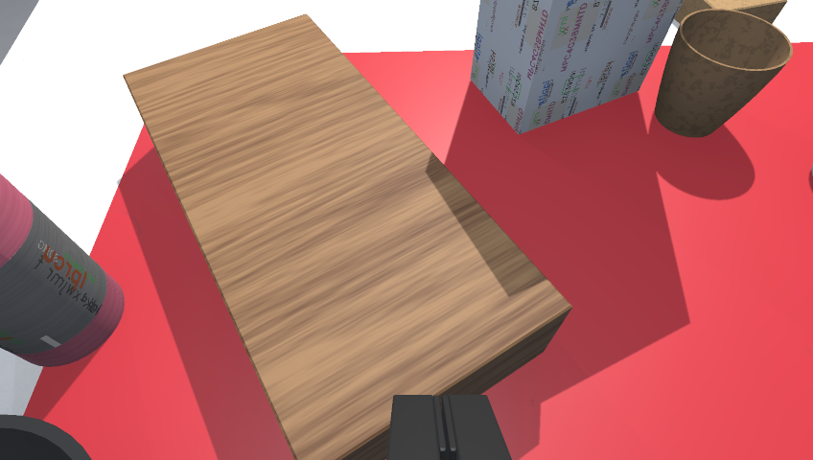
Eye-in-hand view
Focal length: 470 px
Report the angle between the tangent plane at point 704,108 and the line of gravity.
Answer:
about 11°
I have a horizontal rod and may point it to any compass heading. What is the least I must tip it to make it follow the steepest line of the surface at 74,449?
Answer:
about 0°
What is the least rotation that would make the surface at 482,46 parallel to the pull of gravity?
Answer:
about 0°
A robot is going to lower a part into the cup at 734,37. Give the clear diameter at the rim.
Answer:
about 49 mm
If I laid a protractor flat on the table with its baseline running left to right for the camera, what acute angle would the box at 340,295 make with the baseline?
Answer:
about 58°
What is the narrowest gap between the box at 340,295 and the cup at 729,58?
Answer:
about 139 mm
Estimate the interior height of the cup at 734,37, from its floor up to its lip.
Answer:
about 48 mm
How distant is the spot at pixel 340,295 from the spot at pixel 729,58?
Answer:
about 252 mm
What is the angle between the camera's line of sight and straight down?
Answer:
about 35°
